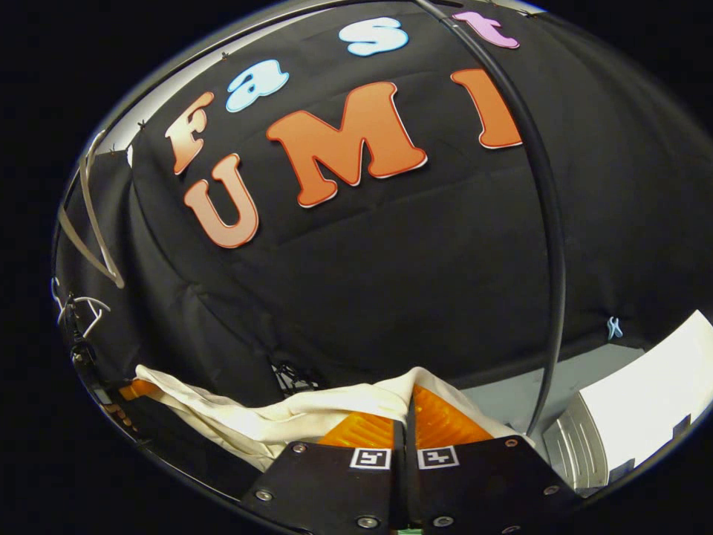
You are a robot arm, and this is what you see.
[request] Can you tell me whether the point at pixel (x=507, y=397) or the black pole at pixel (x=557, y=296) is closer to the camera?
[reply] black pole
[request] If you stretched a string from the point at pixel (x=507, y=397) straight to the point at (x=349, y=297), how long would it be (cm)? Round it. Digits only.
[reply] 98
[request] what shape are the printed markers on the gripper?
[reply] They're square.
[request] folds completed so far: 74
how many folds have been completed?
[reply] 74 folds have been completed.
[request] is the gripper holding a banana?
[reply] No, no banana there.
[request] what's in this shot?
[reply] A fisheye view of a gripper with orange fingers and a cream cloth between them, in front of a black backdrop with colourful cut-out letters on it.
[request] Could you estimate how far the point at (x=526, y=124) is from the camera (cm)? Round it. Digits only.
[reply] 13
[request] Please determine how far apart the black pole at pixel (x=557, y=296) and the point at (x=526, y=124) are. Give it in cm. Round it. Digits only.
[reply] 22
